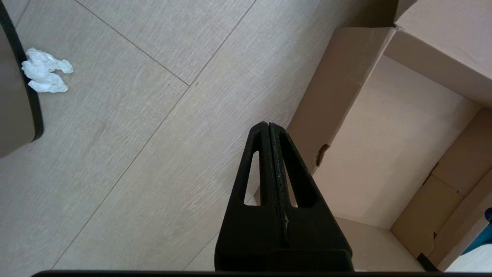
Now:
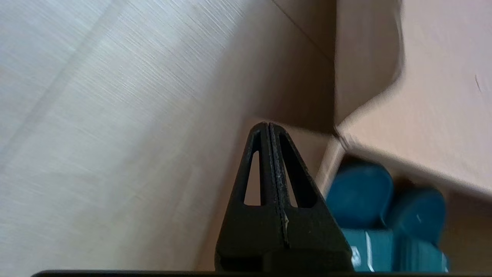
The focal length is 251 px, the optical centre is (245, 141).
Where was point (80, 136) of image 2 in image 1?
[274, 43]
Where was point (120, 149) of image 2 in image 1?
[291, 53]
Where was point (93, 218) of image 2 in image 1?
[269, 90]
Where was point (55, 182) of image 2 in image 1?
[258, 67]
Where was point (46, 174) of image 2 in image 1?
[255, 61]
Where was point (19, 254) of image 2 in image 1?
[234, 102]
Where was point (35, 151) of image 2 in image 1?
[253, 48]
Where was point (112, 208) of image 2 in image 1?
[279, 86]
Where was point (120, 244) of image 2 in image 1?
[277, 108]
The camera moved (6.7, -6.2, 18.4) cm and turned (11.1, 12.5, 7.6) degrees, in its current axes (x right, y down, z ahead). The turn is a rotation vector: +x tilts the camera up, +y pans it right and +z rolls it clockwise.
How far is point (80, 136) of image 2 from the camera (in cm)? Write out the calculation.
In image 1: (274, 43)
Lens distortion: small
Corrected for the turn = (274, 43) rotated by (-11.1, -12.5, -7.6) degrees = (209, 96)
Shift in x = 209 - 80 = 129 px
Pixels from centre = 209 - 245 = -36 px
Depth = (focal length * move right - pixels from centre * move ahead) / shift = (251 * 6.7 - (-36) * 18.4) / 129 = (1681.7 - (-662.4)) / 129 = 2344.1 / 129 = 18.2 cm
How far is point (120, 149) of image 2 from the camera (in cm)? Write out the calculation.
In image 1: (291, 53)
Lens distortion: small
Corrected for the turn = (291, 53) rotated by (-11.1, -12.5, -7.6) degrees = (227, 104)
Shift in x = 227 - 120 = 107 px
Pixels from centre = 227 - 245 = -18 px
Depth = (focal length * move right - pixels from centre * move ahead) / shift = (251 * 6.7 - (-18) * 18.4) / 107 = (1681.7 - (-331.2)) / 107 = 2012.9 / 107 = 18.8 cm
